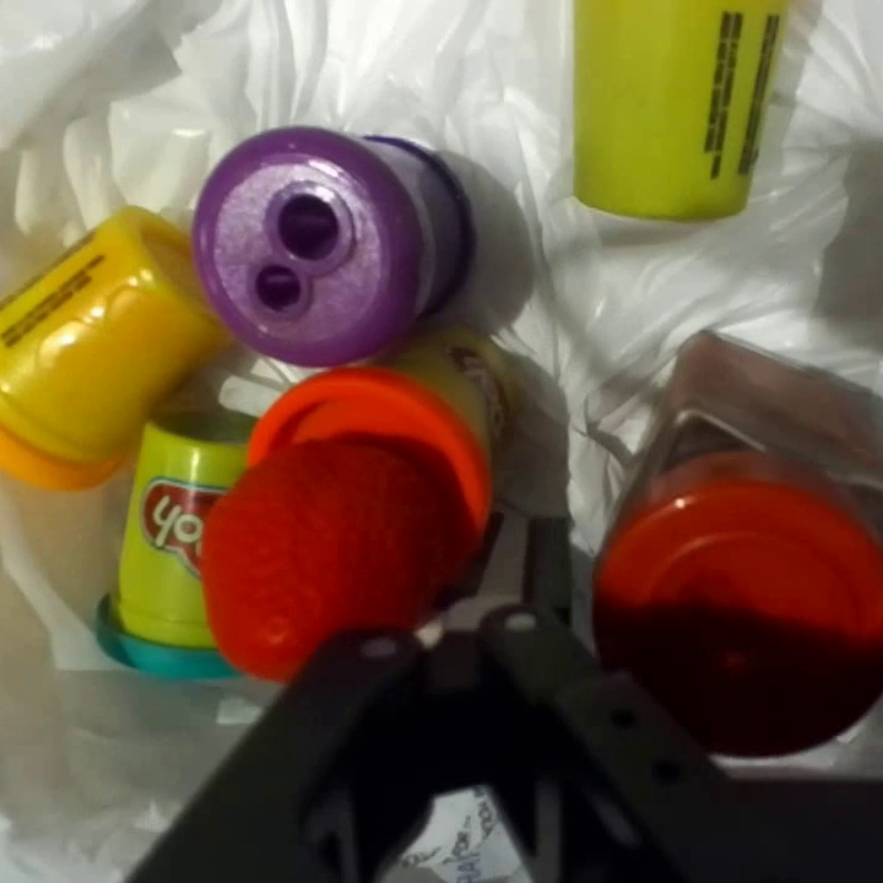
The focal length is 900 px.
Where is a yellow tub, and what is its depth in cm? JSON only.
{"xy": [86, 337], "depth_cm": 19.7}
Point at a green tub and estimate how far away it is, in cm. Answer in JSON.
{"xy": [167, 540], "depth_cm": 20.7}
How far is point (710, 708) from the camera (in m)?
0.127
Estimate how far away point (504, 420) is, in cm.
21.9
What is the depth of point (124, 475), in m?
0.232
